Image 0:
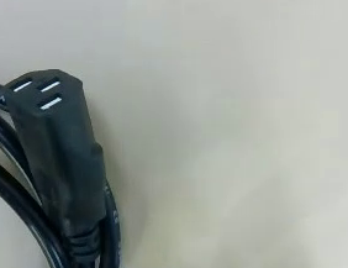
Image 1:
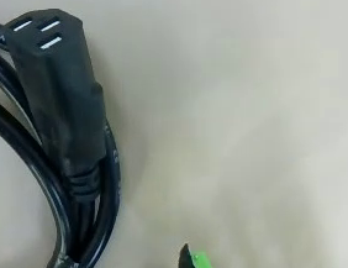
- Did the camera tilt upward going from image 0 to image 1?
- No.
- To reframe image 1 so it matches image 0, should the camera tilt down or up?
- Up.
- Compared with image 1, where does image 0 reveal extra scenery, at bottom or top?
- Top.
